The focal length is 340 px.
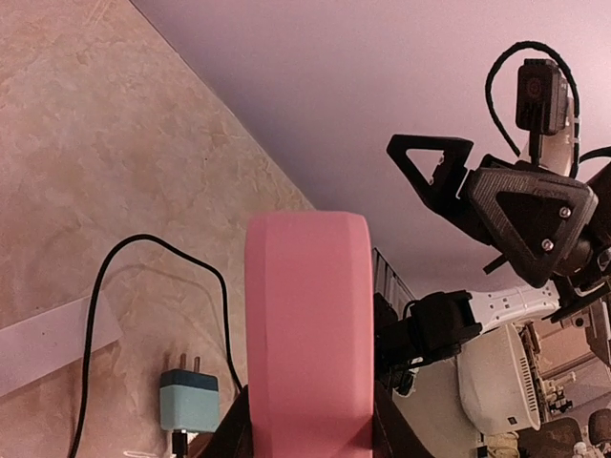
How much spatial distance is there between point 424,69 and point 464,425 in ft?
2.384

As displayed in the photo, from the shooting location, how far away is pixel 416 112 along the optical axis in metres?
0.489

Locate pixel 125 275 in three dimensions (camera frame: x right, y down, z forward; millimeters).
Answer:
(-146, 37, 244)

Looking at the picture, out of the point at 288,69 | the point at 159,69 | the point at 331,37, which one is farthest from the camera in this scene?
the point at 288,69

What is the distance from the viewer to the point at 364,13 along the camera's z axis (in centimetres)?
42.9

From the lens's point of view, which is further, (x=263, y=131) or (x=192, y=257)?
(x=263, y=131)

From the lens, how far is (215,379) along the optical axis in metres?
0.235

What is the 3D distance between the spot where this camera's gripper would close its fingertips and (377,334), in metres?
0.413

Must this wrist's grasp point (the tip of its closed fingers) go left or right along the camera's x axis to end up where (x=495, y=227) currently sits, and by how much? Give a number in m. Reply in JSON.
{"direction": "right", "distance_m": 0.094}

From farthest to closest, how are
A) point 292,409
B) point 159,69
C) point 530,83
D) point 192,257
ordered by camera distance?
1. point 159,69
2. point 192,257
3. point 530,83
4. point 292,409

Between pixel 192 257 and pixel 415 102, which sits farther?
pixel 415 102

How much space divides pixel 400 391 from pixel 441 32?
1.800 ft

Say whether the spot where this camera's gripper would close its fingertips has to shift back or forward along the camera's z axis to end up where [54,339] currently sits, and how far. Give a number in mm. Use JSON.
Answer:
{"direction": "forward", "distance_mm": 51}

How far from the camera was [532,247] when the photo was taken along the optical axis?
0.157m

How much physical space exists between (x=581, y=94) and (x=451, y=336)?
441mm

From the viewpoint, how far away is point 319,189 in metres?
0.602

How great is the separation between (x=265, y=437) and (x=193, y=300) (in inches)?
9.29

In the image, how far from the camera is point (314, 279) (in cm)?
7.8

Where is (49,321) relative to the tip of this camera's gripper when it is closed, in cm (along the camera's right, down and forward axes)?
(-14.4, 0.0, 5.0)

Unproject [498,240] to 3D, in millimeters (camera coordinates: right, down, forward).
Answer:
(101, 6, 158)

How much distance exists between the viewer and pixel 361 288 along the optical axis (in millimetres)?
78

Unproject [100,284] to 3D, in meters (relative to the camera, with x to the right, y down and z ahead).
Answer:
(-0.157, 0.042, 0.223)

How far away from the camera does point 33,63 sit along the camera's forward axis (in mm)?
234

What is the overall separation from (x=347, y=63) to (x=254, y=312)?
1.614 feet

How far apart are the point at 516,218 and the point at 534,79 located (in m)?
0.109

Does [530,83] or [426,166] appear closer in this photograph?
[530,83]

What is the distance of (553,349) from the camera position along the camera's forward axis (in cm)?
291.5
